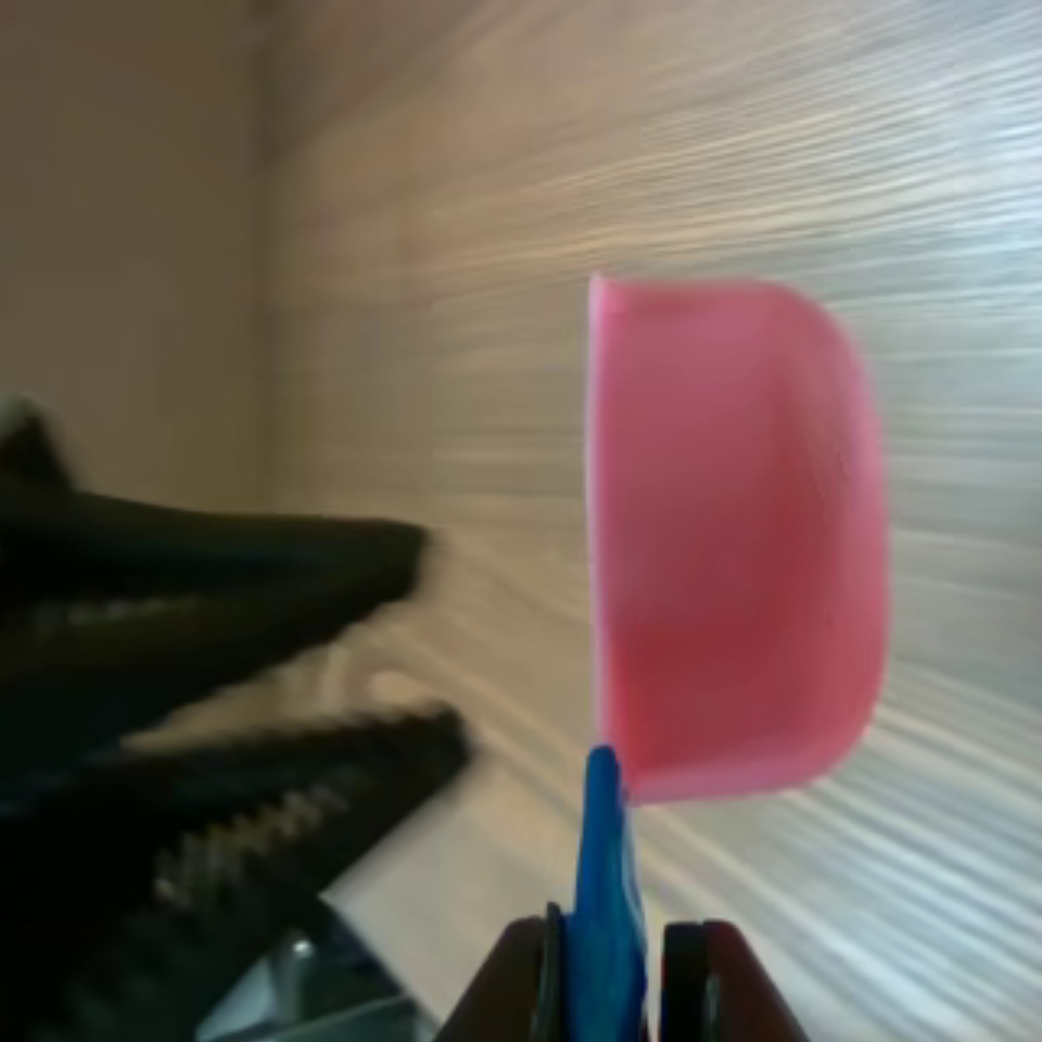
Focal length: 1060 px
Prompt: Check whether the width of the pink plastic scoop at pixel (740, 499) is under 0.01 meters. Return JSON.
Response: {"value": false}

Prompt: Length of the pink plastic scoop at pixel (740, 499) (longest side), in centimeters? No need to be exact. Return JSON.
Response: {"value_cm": 6}

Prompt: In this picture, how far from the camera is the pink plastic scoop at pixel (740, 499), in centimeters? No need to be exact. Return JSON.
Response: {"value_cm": 12}

